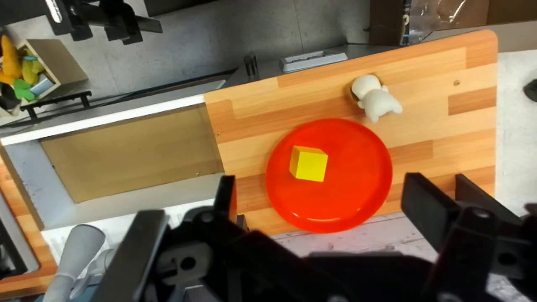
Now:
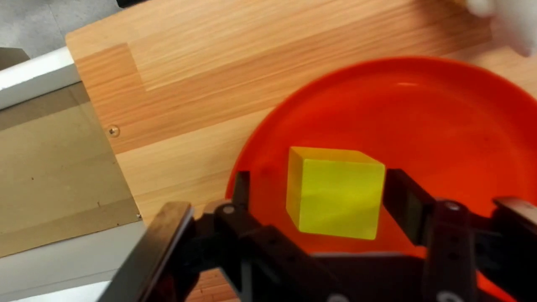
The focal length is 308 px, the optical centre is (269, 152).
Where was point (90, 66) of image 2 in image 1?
[212, 106]
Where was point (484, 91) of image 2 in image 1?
[364, 131]
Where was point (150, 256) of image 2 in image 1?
on the gripper
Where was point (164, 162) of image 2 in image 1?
[238, 148]
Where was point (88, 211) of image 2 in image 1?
[171, 169]
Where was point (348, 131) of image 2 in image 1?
[317, 141]
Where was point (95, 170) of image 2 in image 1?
[179, 147]
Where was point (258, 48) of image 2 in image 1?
[284, 106]
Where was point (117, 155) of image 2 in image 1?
[218, 144]
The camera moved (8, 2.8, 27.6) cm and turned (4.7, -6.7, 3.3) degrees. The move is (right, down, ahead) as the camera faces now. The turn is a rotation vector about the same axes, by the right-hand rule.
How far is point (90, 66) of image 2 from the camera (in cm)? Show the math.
Same point in image 1: (212, 106)
Lens distortion: small
With the camera's turn undone = (212, 106) rotated by (-4.7, 6.7, -3.3) degrees = (247, 134)
Disparity in x = 247 - 90 = 157 px
Pixels from centre = 247 - 269 = -22 px
Depth = (focal length * move right - pixels from centre * move ahead) / disparity = (308 * 8 - (-22) * 27.6) / 157 = (2464 - (-607.2)) / 157 = 3071.2 / 157 = 19.6 cm
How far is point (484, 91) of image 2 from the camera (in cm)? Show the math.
Same point in image 1: (364, 131)
Lens distortion: small
With the camera's turn undone = (364, 131) rotated by (-4.7, 6.7, -3.3) degrees = (404, 149)
Disparity in x = 404 - 484 = -80 px
Pixels from centre = 404 - 269 = 135 px
Depth = (focal length * move right - pixels from centre * move ahead) / disparity = (308 * 8 - 135 * 27.6) / (-80) = (2464 - 3726) / (-80) = -1262 / (-80) = 15.8 cm
